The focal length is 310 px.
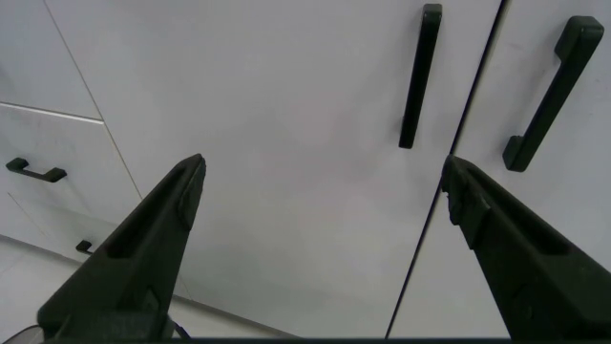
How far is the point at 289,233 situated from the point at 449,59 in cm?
28.0

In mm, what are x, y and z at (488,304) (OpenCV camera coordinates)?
(230, 163, 385)

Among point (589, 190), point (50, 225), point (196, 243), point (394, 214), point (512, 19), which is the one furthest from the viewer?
point (50, 225)

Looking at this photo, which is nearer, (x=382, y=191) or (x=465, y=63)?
(x=465, y=63)

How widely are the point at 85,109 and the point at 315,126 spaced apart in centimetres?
29.8

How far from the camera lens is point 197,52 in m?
0.28

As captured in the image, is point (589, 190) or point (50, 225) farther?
point (50, 225)

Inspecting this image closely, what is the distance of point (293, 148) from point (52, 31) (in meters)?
0.28

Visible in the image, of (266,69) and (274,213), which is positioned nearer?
(266,69)

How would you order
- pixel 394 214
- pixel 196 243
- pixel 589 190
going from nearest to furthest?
pixel 589 190 < pixel 394 214 < pixel 196 243

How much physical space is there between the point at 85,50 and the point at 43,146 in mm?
250

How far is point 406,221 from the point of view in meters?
0.34

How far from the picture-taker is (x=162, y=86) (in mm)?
321

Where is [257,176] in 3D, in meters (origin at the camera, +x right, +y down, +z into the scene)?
(-0.052, 0.005, 0.363)

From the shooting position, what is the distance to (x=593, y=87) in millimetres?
208

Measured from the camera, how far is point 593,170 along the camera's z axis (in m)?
0.24

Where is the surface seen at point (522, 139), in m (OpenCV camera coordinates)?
(0.161, -0.024, 0.227)

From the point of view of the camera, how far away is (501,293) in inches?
3.52

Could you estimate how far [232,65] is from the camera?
279mm

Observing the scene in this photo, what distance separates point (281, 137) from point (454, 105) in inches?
6.23

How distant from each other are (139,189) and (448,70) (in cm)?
43.7

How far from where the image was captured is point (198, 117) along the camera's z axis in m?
0.33

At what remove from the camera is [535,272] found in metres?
0.07
